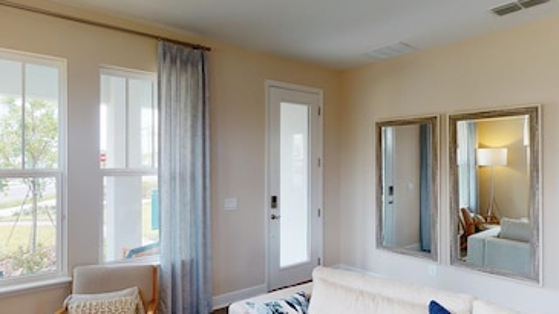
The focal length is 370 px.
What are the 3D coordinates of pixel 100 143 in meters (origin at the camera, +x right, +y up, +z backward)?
(-1.50, 0.11, -2.92)

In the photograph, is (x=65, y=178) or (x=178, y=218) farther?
(x=178, y=218)

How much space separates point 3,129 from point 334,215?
3871 mm

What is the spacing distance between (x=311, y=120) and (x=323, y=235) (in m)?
1.47

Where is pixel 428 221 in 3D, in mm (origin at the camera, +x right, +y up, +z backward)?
(1577, -735, -4390)

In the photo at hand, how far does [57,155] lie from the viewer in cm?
275

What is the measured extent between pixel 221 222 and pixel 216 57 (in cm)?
170

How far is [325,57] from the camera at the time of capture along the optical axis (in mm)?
4643

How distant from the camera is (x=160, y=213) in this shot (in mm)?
3198

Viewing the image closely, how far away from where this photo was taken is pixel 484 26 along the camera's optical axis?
156 inches

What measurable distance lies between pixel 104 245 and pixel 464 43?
13.3 feet

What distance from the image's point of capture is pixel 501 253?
390cm

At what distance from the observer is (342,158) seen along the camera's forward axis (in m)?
5.18

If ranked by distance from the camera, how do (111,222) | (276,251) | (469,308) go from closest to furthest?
(469,308), (111,222), (276,251)

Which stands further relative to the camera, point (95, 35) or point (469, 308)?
point (95, 35)

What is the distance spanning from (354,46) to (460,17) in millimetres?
986

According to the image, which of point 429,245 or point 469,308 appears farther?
point 429,245

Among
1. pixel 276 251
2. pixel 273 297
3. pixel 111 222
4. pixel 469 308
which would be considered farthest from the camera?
pixel 276 251

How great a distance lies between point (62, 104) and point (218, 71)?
1.61 meters

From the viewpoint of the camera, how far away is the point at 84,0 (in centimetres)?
283

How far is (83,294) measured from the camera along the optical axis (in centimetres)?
244

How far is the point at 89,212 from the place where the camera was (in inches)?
111

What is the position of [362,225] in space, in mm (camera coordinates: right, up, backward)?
(996, -897, -4909)
